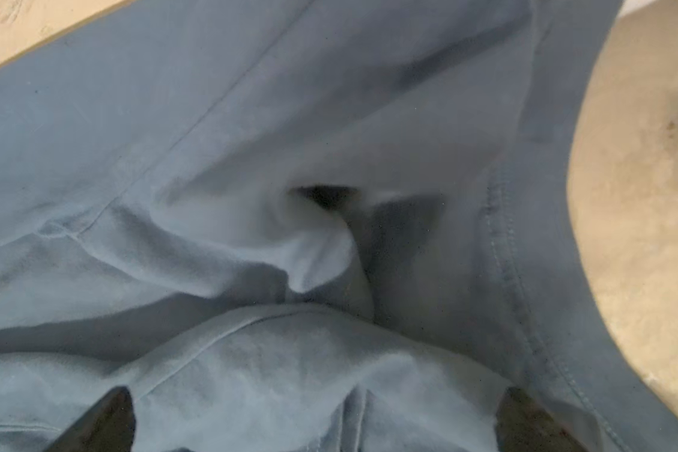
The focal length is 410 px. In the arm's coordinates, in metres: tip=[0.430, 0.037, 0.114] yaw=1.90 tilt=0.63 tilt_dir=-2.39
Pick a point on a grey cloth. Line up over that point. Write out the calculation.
Grey cloth: pixel (345, 322)
Where the gripper would land: (346, 371)
Gap right in the image ≈ -0.003 m
Gap up in the image ≈ 0.012 m
Image right, in the arm's axes = (cos(yaw), sin(yaw)) = (cos(1.90), sin(1.90)) = (-0.323, 0.946)
Image up, in the arm's axes = (-sin(yaw), cos(yaw)) = (-0.946, -0.323)
Move = gap right × image right + gap up × image up = -0.003 × (-0.323, 0.946) + 0.012 × (-0.946, -0.323) = (-0.010, -0.007) m
Goal = tip + move = (0.430, 0.037) + (-0.010, -0.007) = (0.420, 0.030) m
Distance to move = √((-0.010)² + (-0.007)²) = 0.012 m
Lined up before moving (within 0.02 m)? 0.012 < 0.02, so yes
